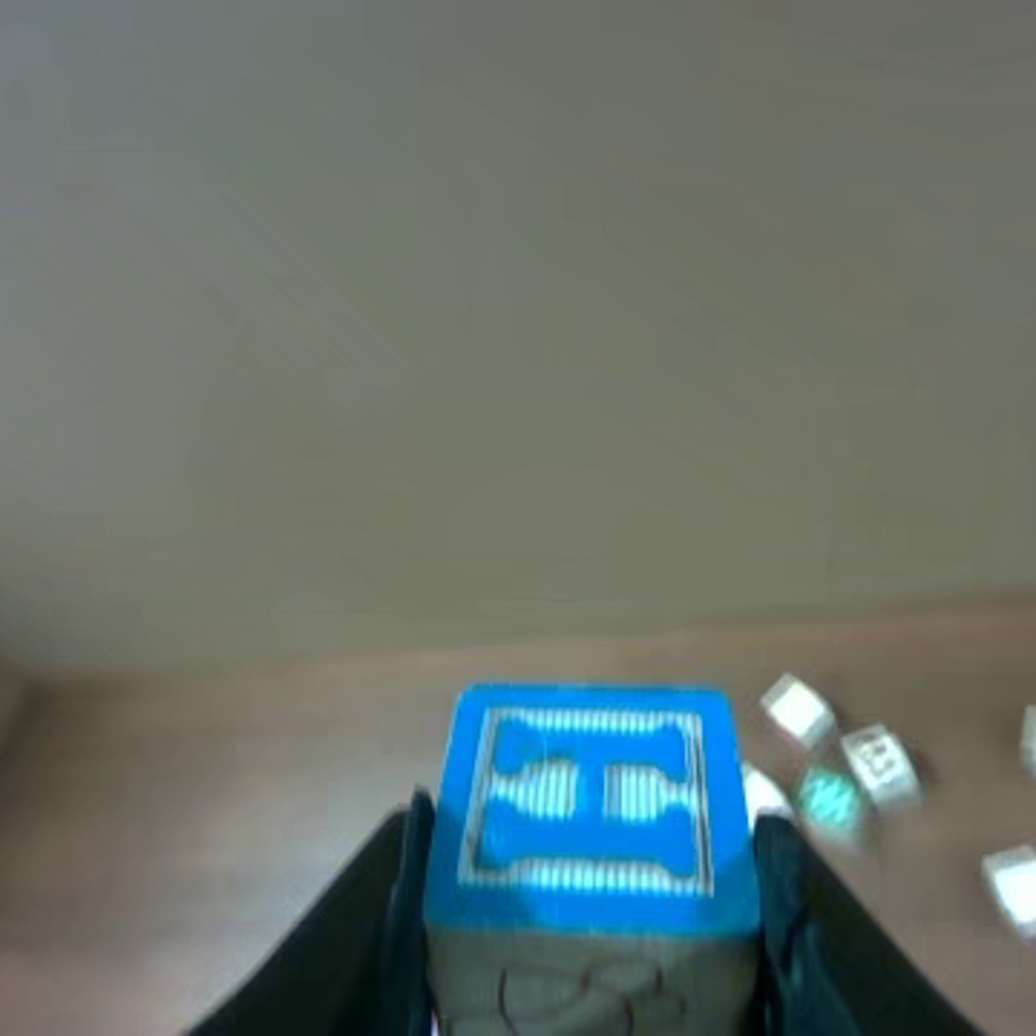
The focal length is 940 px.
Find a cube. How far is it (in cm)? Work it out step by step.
Pixel: (588, 867)
Edges: (430, 860), (752, 860)
Size in pixels = 752 - 430 = 322 px
True size ≈ 2.9 cm
Depth = focal length · true size / size in pixels = 940 · 2.9 / 322 = 8.5 cm
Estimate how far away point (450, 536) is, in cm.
71.5
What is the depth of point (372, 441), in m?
0.637
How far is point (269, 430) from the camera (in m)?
0.642
